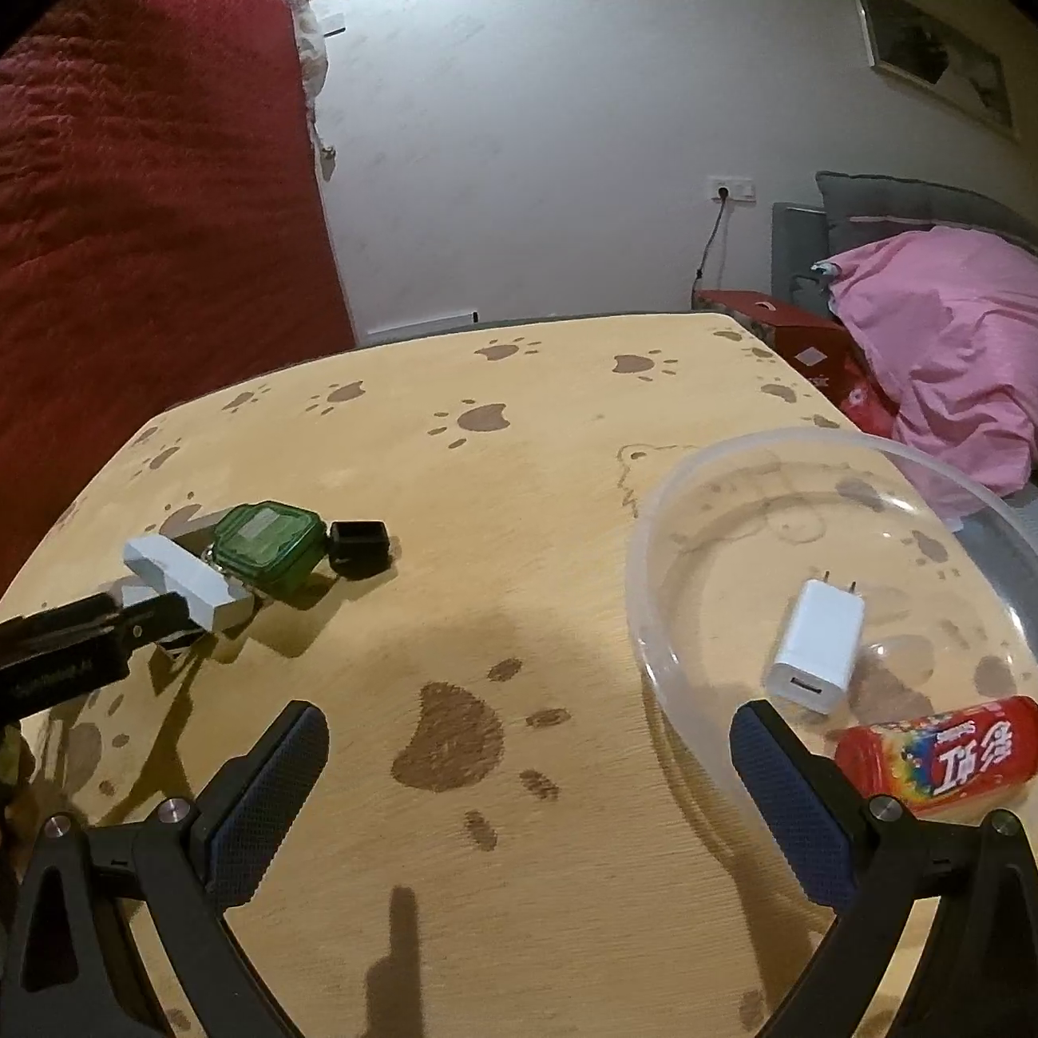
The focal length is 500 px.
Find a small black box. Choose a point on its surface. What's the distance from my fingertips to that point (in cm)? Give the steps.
Where the fingertips would meet: at (535, 699), depth ~ 12.9 cm
Small black box: at (358, 548), depth ~ 22.3 cm
Ahead = object depth - fingertip depth = 22.3 - 12.9 = 9.4 cm
Right of the fingertips ~ -8.2 cm
Down from the fingertips ~ -4.4 cm
Distance = sqrt(ahead**2 + right**2 + down**2) = sqrt(9.4**2 + (-8.2)**2 + (-4.4)**2) = 13.2 cm
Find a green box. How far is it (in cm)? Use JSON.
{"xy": [267, 548], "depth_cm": 20.2}
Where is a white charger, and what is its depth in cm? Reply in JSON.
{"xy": [817, 647], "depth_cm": 14.8}
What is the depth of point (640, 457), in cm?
28.5
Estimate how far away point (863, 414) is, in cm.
112.7
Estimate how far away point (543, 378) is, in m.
0.38
